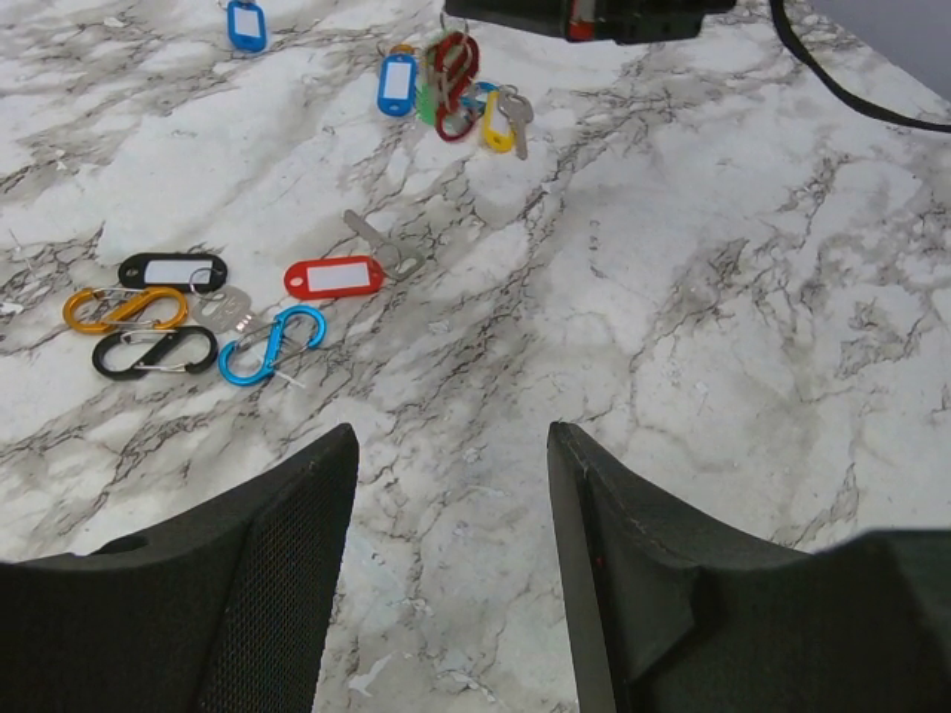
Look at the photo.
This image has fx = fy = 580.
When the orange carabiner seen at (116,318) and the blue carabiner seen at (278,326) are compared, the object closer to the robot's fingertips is the blue carabiner.
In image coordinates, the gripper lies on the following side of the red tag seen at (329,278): right.
